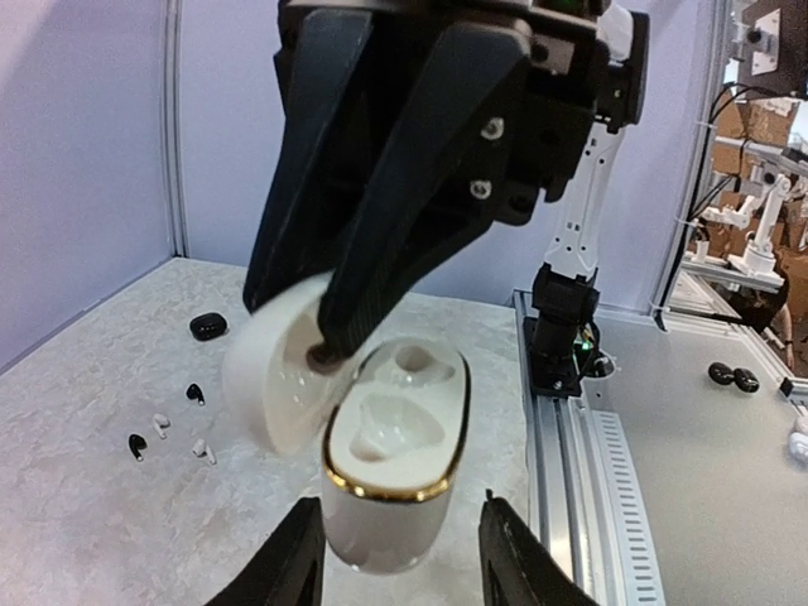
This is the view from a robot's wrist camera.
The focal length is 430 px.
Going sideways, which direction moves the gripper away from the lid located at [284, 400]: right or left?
right

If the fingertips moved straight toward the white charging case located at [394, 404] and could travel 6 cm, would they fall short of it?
No.

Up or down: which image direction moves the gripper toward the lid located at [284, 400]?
up

